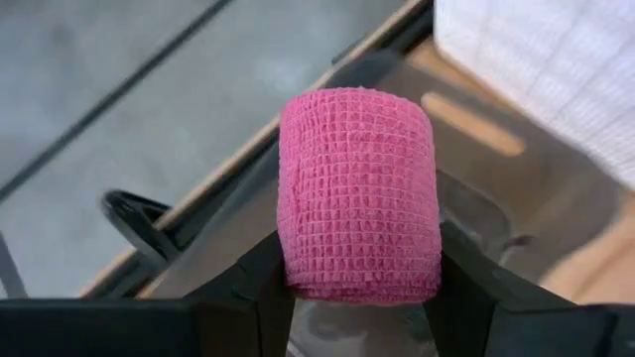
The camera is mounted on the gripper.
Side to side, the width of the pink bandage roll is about 4.3 centimetres.
